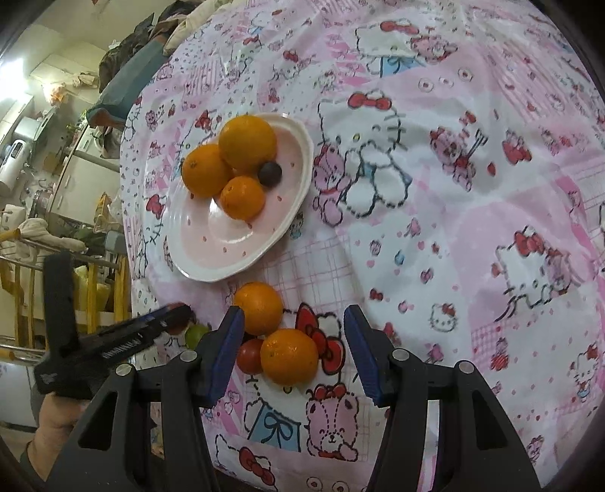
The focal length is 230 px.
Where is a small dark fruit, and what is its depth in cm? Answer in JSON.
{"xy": [269, 173], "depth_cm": 21.6}
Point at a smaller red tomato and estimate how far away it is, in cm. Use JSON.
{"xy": [250, 356], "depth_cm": 17.3}
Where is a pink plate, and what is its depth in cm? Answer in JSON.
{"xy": [211, 242], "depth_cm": 24.8}
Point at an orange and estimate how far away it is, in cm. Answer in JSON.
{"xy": [289, 356], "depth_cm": 14.6}
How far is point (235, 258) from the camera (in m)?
0.215
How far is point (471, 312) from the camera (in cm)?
10.3
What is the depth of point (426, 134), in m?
0.141
